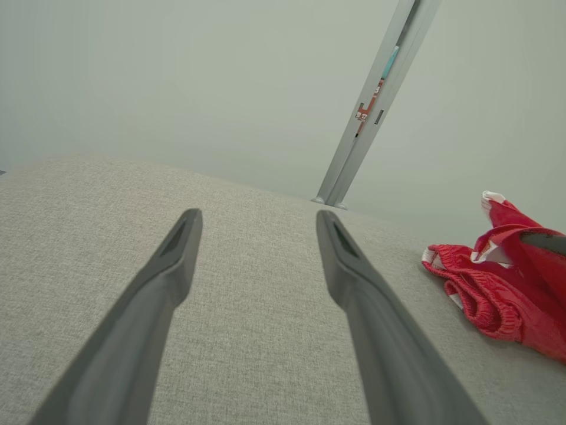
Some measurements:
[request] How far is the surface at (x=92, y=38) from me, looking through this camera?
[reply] 567 mm.
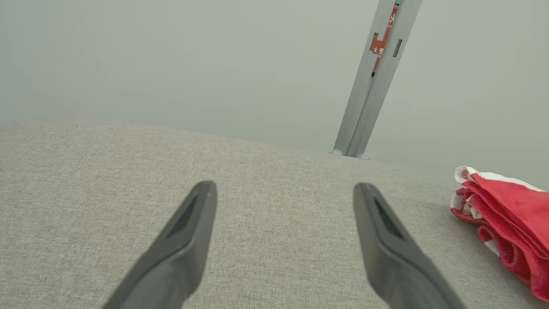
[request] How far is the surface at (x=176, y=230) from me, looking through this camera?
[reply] 86 mm.
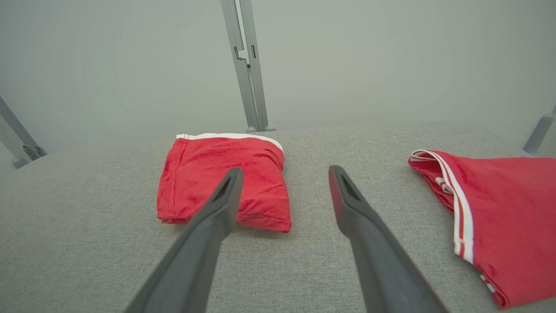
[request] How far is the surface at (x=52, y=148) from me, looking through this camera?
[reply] 915 mm.
